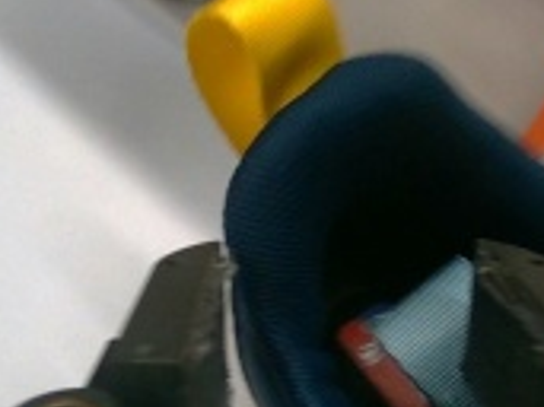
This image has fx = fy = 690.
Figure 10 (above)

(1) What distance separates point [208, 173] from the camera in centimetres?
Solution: 23.2 centimeters.
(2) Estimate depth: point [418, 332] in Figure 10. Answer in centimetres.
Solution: 10.3 centimeters.
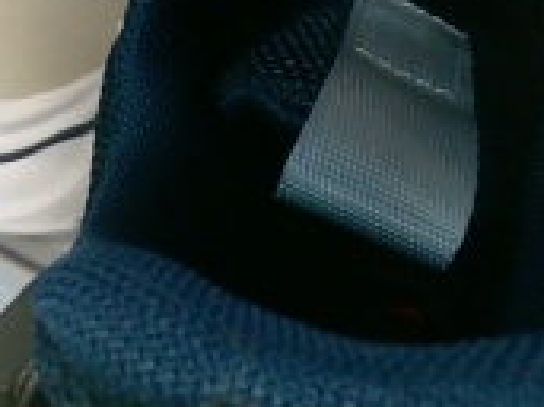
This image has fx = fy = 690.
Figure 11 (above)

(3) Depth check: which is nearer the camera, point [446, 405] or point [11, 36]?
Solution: Point [446, 405].
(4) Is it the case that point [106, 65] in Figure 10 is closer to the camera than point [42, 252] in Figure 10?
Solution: No.
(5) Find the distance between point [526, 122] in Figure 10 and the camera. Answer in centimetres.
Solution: 22.6 centimeters.
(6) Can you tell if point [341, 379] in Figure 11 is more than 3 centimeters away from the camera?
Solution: Yes.
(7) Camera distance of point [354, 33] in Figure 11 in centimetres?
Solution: 9.3 centimeters.
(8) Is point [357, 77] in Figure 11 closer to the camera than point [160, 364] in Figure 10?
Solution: No.
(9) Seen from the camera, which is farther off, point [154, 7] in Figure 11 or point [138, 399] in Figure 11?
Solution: Point [154, 7] in Figure 11.
